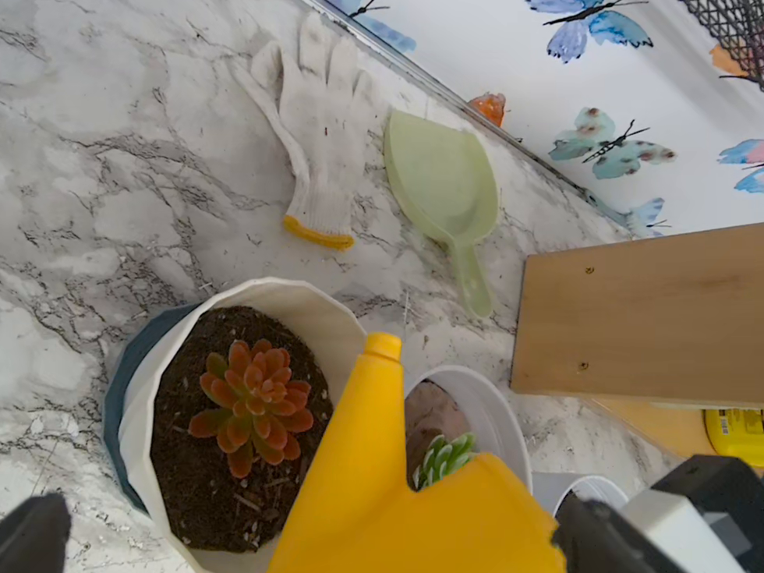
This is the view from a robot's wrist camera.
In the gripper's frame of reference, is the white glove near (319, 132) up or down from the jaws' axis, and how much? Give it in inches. 2.1 down
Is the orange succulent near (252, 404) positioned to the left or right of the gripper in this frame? left
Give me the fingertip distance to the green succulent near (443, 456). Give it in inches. 10.2
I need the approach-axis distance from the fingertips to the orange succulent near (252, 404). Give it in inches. 5.4
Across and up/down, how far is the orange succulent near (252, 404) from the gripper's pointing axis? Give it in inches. 1.2 left; 4.3 down
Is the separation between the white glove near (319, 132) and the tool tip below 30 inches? yes
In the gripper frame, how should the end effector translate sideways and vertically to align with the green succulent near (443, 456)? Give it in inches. 3.2 right; 7.0 down
